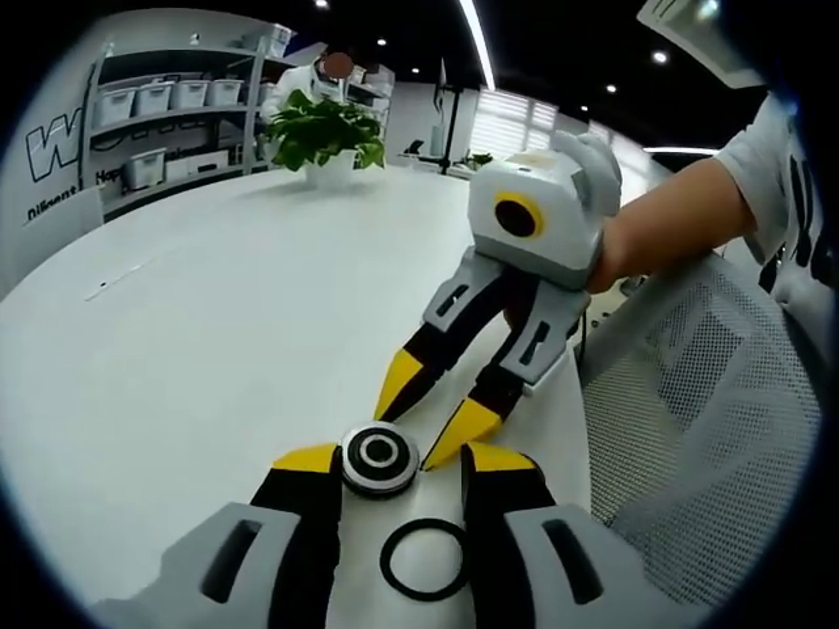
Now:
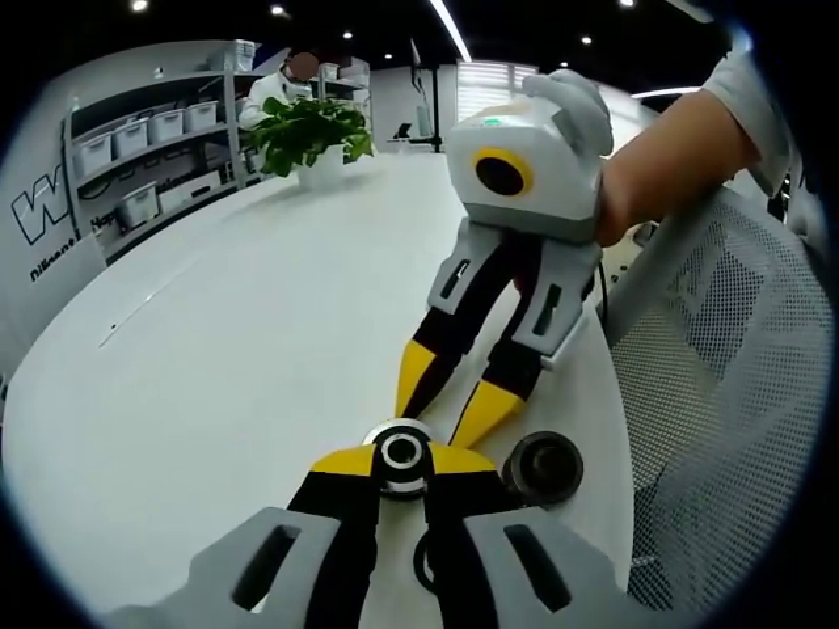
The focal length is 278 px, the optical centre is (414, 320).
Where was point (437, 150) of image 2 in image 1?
[444, 172]
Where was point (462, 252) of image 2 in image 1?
[463, 277]
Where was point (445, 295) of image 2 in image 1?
[440, 313]
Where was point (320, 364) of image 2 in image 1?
[307, 360]
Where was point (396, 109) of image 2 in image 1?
[411, 124]
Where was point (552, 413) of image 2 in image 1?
[524, 437]
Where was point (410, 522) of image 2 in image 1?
[379, 521]
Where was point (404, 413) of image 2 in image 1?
[382, 416]
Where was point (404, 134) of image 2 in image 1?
[415, 150]
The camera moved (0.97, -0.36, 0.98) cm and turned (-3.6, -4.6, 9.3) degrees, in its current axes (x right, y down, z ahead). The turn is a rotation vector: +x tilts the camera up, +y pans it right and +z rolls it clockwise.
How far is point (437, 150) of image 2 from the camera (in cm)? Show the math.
Match in image 1: (444, 172)
Lens distortion: too large to triangulate
Estimated depth: about 175.2 cm
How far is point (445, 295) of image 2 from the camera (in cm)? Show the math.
Match in image 1: (440, 313)
Lens distortion: small
With the camera's turn undone = (440, 313) rotated by (3.6, 4.6, -9.3) degrees = (460, 289)
Shift in x = 460 - 445 = 15 px
Pixels from centre = 460 - 414 = 46 px
Depth = (focal length * move right - pixels from centre * move ahead) / shift = (278 * 0.97 - 46 * 0.98) / 15 = (269.66 - 45.08) / 15 = 224.58 / 15 = 15.0 cm
